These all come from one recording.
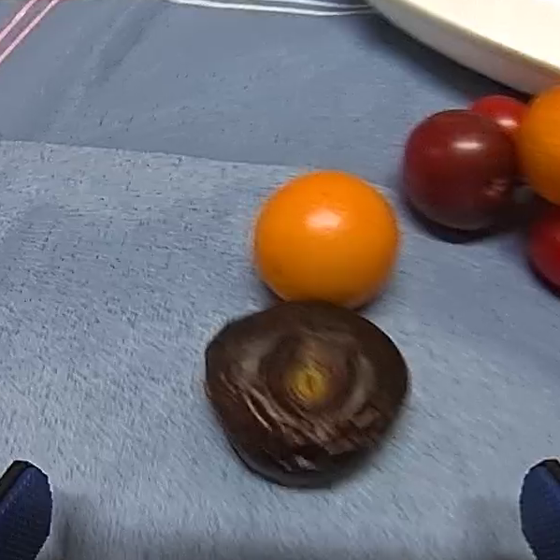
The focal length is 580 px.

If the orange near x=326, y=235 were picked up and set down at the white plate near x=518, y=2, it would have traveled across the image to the right.
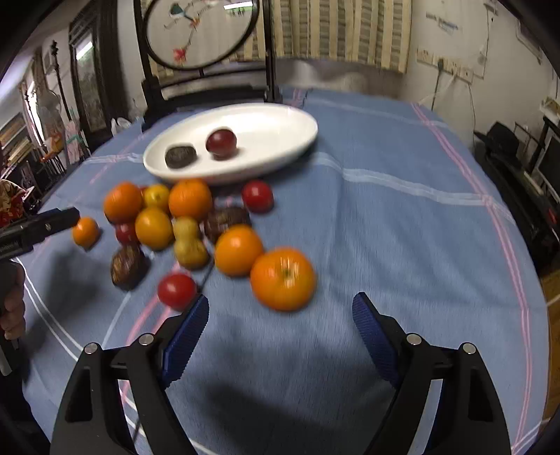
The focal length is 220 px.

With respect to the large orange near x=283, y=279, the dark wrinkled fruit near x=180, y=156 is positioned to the left in the frame.
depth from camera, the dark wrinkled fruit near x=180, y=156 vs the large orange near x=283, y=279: farther
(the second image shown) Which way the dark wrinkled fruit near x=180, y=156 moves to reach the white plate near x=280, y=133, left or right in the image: right.
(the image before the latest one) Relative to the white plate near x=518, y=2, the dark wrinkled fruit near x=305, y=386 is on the left in the image.
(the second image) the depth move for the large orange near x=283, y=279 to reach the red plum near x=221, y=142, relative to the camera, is farther
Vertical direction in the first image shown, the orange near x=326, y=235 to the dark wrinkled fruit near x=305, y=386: down.
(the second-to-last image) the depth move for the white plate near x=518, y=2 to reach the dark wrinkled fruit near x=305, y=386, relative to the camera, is closer
